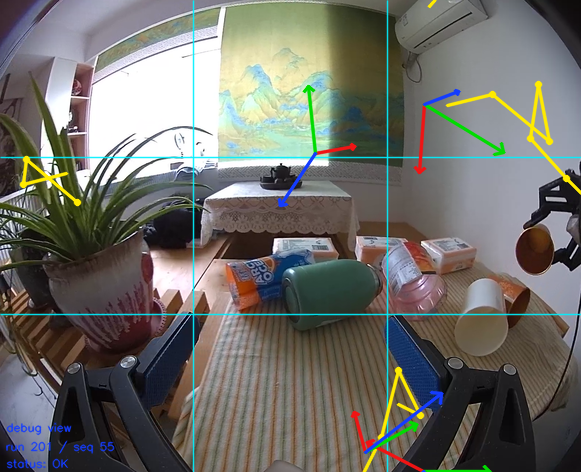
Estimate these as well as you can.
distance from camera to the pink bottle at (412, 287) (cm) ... 25
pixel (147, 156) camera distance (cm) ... 220
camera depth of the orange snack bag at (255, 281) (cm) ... 28
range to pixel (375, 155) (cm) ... 163
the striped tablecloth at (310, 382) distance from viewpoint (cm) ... 19
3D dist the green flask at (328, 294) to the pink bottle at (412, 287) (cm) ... 11
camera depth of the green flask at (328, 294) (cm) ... 24
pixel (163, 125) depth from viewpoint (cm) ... 180
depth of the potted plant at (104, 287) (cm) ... 17
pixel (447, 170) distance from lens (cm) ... 118
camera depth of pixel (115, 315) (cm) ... 18
